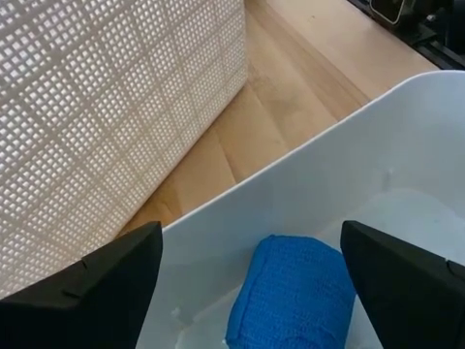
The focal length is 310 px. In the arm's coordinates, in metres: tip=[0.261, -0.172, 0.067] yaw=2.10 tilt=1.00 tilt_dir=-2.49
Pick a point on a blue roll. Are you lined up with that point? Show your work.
Blue roll: pixel (293, 290)
Where the gripper would land, going straight down: (264, 273)
Offset right in the image ≈ 0.011 m
Offset up in the image ≈ -0.009 m
Image right, in the arm's axes = (cos(yaw), sin(yaw)) = (cos(2.10), sin(2.10)) = (-0.505, 0.863)
Image up, in the arm's axes = (-sin(yaw), cos(yaw)) = (-0.863, -0.505)
Move = offset right × image right + offset up × image up = 0.011 × (-0.505, 0.863) + (-0.009) × (-0.863, -0.505) = (0.002, 0.014) m
Goal = tip + move = (0.261, -0.172) + (0.002, 0.014) = (0.263, -0.158) m
Distance to move = √(0.002² + 0.014²) = 0.014 m
Lined up (within 0.02 m)? 0.014 < 0.02, so yes
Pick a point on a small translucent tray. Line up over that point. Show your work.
Small translucent tray: pixel (436, 166)
Where the gripper would land, going straight down: (264, 273)
Offset right in the image ≈ 0.099 m
Offset up in the image ≈ 0.059 m
Image right, in the arm's axes = (cos(yaw), sin(yaw)) = (cos(2.10), sin(2.10)) = (-0.505, 0.863)
Image up, in the arm's axes = (-sin(yaw), cos(yaw)) = (-0.863, -0.505)
Move = offset right × image right + offset up × image up = 0.099 × (-0.505, 0.863) + 0.059 × (-0.863, -0.505) = (-0.101, 0.056) m
Goal = tip + move = (0.261, -0.172) + (-0.101, 0.056) = (0.160, -0.116) m
Distance to move = √((-0.101)² + 0.056²) = 0.115 m
Lined up to begin with (within 0.02 m)? 0.115 ≥ 0.02, so no
